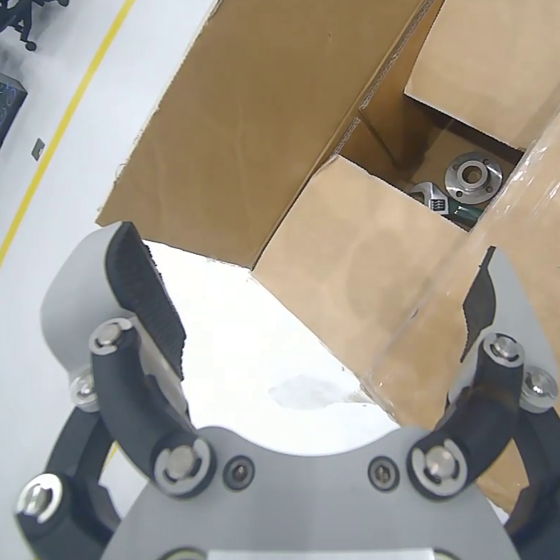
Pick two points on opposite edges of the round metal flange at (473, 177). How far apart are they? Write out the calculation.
Physical size ≈ 5.3 cm
Opposite edges: (473, 152), (473, 204)
Apparent size = 204 - 152 = 52 px
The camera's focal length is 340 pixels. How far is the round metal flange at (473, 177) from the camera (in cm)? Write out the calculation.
Depth = focal length * physical size / apparent size = 340 * 5.3 / 52 = 34.7 cm
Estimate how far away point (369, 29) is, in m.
0.240
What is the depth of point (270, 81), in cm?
22.7
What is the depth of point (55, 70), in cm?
199.3
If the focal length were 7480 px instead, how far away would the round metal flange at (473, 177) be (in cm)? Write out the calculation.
Depth = focal length * physical size / apparent size = 7480 * 5.3 / 52 = 762.4 cm
